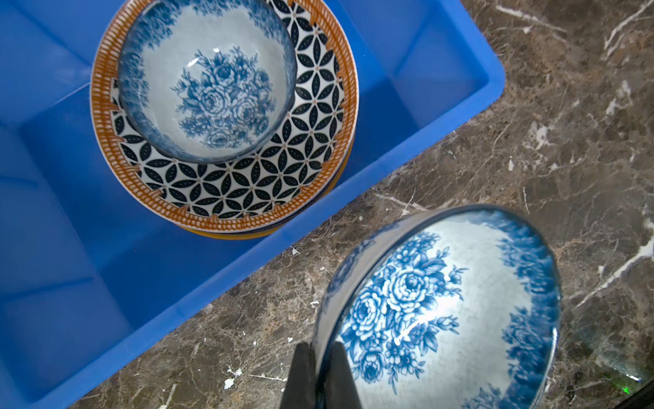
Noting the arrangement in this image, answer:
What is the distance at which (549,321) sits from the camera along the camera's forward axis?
119 millimetres

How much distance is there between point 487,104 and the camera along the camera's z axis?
7.05 inches

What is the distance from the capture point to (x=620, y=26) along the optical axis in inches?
12.23

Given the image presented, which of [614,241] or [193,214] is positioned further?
[614,241]

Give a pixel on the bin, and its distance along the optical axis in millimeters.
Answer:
(52, 221), 217 millimeters

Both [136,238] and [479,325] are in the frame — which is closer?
[479,325]

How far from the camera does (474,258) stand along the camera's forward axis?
0.417ft

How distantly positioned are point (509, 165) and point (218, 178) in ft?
0.964

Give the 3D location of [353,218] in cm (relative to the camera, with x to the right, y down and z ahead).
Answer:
(2.6, 1.4, 26.2)

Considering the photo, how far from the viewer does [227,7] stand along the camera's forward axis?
0.183 meters

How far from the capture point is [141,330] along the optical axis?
0.472 feet

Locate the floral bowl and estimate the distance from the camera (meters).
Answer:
(443, 324), 0.143 meters

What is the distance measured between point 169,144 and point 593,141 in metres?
0.416

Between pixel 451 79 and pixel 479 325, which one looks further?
pixel 451 79

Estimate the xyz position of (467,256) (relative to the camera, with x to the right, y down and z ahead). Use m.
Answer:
(0.068, 0.024, 0.128)

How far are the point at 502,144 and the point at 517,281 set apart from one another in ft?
0.693

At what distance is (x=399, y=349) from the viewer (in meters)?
0.141

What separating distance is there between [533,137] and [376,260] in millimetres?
305

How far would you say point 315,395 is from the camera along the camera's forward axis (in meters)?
0.074
